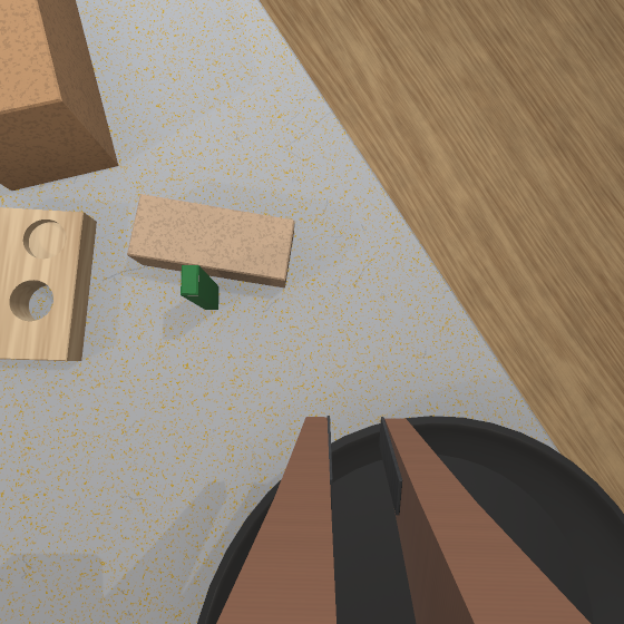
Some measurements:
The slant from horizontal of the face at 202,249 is 0 deg.
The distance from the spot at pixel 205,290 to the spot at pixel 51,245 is 9.8 cm.
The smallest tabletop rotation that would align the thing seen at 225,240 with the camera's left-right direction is 9 deg.
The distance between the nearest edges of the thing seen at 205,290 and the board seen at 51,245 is 6.5 cm.
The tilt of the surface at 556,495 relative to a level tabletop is 35 deg.
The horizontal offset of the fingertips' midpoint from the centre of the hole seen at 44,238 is 17.1 cm.
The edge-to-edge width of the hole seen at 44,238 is 2.2 cm.
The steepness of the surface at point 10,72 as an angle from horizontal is 0 deg.
